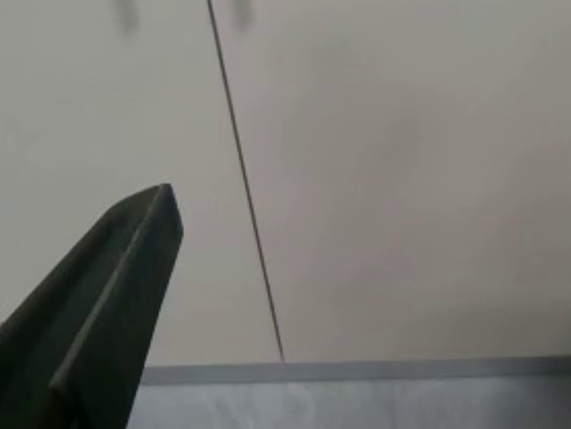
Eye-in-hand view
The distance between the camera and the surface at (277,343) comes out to 72.7 centimetres.
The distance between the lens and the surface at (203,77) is 51.5 centimetres.
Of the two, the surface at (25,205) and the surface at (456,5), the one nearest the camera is the surface at (456,5).
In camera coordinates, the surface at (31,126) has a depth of 56.0 centimetres.
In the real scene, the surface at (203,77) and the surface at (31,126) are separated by 14.7 centimetres, point to point.
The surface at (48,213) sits 62.2 centimetres from the camera.
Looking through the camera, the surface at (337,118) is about 53.0 centimetres away.
